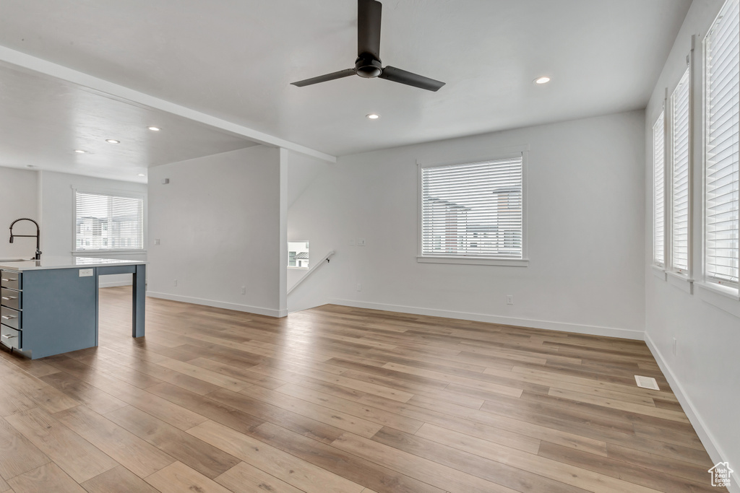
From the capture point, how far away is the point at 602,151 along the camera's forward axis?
4.27 metres

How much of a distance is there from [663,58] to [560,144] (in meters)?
1.60

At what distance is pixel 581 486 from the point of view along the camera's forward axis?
1669mm

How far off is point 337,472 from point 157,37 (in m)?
3.06

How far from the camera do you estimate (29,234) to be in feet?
24.8

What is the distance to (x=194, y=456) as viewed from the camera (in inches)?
74.2

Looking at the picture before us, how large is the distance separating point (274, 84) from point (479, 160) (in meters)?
2.92

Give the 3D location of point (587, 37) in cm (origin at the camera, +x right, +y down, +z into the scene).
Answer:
(157, -150, 262)

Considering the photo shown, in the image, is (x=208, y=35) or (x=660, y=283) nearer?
(x=208, y=35)

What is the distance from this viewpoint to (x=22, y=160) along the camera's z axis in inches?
259

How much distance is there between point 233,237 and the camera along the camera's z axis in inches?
231

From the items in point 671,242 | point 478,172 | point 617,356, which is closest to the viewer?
point 671,242

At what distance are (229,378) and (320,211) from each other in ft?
13.2

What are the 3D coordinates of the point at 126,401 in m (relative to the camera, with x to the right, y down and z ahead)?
(-1.68, 1.07, 2.51)

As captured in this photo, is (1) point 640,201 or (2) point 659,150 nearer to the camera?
(2) point 659,150

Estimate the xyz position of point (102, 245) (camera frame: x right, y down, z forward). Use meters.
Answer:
(-6.32, -0.03, 8.61)

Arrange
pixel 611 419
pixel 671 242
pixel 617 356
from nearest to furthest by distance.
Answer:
pixel 611 419
pixel 671 242
pixel 617 356

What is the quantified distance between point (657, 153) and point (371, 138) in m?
3.31

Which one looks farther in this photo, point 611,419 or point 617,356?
point 617,356

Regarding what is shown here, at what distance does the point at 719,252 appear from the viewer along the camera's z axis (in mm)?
1877

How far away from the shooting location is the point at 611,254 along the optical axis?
4230 millimetres

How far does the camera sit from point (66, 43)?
8.79 ft

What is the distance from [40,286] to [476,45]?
4455mm
